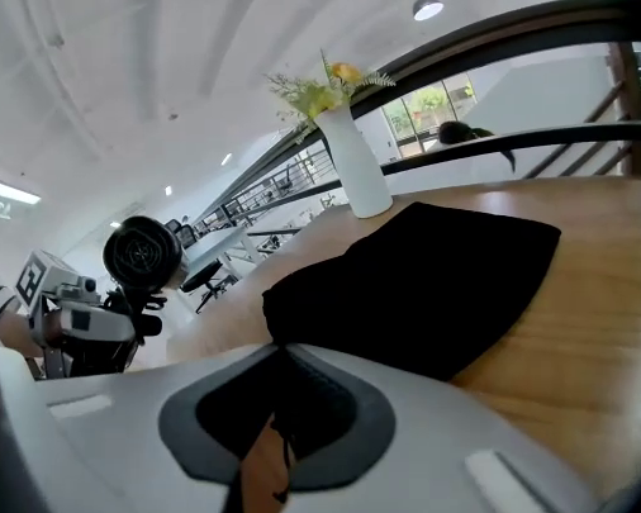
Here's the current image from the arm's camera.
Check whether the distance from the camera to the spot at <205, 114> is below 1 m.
no

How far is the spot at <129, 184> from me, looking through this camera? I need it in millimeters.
2674

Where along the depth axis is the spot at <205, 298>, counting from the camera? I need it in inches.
85.6

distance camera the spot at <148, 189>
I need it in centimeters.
304.4

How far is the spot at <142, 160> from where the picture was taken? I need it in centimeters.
263.9

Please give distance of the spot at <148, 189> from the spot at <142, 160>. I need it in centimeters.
67.2

